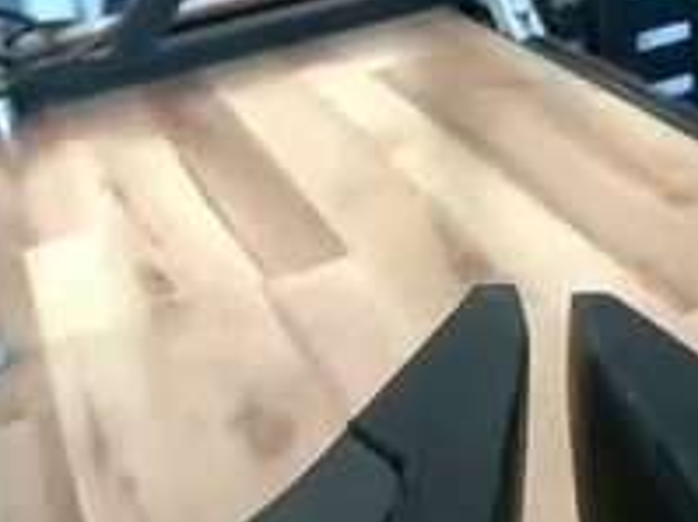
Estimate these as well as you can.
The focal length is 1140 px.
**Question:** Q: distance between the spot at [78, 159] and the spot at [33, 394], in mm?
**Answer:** Around 252mm, point to point.

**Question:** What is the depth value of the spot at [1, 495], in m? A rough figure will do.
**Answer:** About 0.41m.

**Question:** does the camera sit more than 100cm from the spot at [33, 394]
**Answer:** nope

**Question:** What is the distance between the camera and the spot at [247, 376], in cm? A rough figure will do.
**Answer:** 44cm, roughly.

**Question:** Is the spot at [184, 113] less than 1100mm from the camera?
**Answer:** yep

